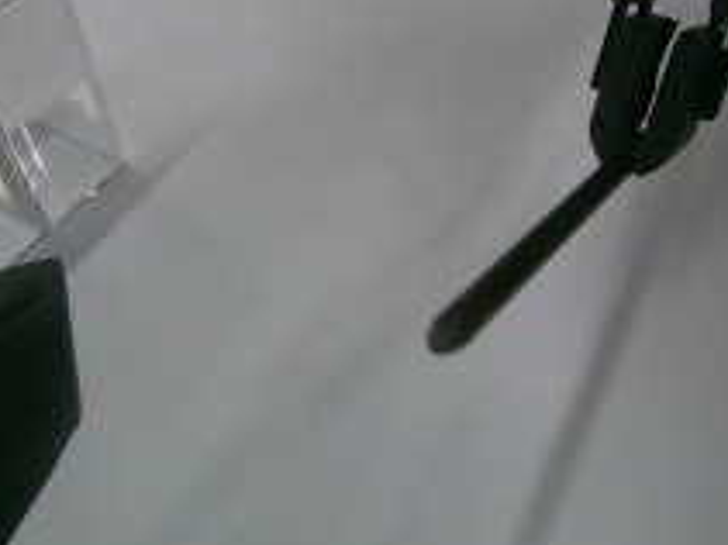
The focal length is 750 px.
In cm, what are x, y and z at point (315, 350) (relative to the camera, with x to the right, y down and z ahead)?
(-1.5, 2.4, 23.8)

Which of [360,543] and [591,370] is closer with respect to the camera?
[360,543]

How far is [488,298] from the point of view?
14.0 cm

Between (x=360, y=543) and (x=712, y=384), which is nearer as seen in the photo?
(x=360, y=543)

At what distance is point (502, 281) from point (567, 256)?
0.125 metres

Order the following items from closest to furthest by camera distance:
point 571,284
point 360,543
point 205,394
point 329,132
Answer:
1. point 360,543
2. point 205,394
3. point 571,284
4. point 329,132

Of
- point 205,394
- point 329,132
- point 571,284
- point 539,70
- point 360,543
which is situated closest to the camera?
point 360,543

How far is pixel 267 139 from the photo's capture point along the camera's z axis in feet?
0.981

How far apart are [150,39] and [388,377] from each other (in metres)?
0.210

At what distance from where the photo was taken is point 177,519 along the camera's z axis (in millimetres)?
205

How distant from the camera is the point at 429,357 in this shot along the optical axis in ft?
0.775

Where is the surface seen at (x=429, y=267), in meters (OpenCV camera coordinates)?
(0.022, -0.002, 0.259)

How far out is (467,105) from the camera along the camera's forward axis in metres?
0.311

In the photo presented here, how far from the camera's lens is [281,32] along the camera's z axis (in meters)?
0.345

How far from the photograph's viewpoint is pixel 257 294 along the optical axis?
0.252m

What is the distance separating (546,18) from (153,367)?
241 millimetres

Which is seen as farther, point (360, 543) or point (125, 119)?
point (125, 119)

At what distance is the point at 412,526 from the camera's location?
204 millimetres

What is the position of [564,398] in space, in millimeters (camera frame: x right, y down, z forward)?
(60, 37, 227)

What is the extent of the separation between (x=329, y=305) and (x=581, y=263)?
0.088 metres

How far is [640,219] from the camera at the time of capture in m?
0.271

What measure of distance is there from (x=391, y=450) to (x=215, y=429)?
52 mm
